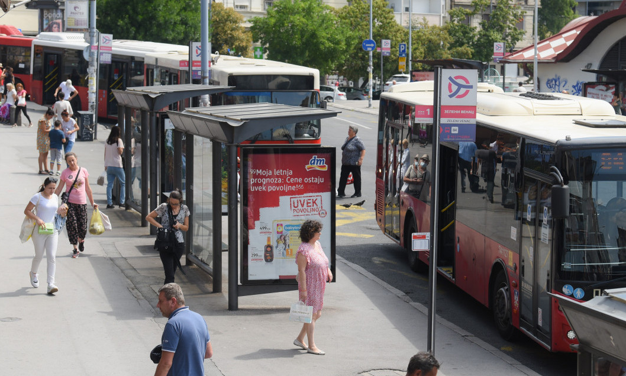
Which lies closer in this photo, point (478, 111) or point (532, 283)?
point (532, 283)

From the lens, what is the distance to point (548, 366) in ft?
33.1

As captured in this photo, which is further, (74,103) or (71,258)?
(74,103)

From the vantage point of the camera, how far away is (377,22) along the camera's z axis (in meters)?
68.6

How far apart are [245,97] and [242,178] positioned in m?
10.9

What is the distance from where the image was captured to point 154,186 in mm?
16464

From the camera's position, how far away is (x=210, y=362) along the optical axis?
9653 mm

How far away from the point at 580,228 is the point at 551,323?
1.05 meters

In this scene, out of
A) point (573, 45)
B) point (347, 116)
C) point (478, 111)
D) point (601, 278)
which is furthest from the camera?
point (347, 116)

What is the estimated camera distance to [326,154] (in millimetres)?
11801

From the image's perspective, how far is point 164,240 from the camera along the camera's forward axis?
11.9 meters

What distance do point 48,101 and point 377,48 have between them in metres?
32.6

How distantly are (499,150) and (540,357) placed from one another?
2.48 meters

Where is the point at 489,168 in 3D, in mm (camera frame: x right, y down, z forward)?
(2172, -241, 11302)

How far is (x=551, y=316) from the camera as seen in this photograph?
9.32 m

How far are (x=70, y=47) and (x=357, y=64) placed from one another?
32.2 metres

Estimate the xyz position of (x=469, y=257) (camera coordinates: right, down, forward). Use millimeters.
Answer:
(2073, 917, 12149)

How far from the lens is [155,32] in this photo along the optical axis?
58726 mm

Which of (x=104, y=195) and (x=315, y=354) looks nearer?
(x=315, y=354)

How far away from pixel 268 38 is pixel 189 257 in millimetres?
48553

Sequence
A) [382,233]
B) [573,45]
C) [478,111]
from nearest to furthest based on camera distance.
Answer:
[478,111] < [382,233] < [573,45]

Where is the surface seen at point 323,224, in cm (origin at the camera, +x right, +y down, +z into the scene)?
(14, 47, 1193)

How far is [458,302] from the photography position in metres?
13.0
